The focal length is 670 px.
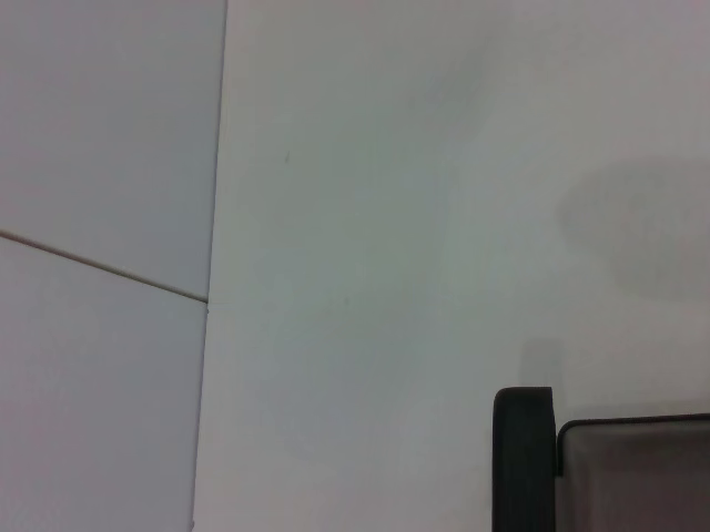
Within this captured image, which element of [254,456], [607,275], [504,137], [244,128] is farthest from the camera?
[244,128]

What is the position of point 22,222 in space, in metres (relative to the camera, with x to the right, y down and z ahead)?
(-0.166, -0.024, 0.350)

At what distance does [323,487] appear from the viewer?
302mm

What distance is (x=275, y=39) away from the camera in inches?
18.12

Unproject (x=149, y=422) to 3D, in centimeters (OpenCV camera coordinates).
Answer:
(-10.6, 8.2, 36.4)

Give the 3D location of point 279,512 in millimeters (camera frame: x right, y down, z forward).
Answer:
(-32, 114, 317)

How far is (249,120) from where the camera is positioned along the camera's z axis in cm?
45.1

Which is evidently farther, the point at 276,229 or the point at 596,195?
the point at 276,229

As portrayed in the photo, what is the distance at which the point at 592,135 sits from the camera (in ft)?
0.85

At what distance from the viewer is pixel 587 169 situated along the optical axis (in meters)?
0.26

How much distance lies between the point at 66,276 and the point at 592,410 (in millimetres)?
267

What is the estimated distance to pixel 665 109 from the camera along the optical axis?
242mm

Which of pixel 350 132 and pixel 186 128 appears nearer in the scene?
pixel 350 132

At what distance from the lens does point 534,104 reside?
28.5cm

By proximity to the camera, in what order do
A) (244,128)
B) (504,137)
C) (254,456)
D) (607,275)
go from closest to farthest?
(607,275) < (504,137) < (254,456) < (244,128)

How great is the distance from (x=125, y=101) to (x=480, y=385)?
0.957 feet

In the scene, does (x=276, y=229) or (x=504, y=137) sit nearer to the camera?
(x=504, y=137)

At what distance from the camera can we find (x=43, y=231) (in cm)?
35.6

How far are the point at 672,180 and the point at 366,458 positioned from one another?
0.531 ft

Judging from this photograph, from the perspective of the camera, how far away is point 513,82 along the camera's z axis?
0.30 meters

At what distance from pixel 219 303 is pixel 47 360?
10.4 centimetres

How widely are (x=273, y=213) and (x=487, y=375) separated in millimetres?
184

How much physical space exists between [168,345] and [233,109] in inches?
6.99
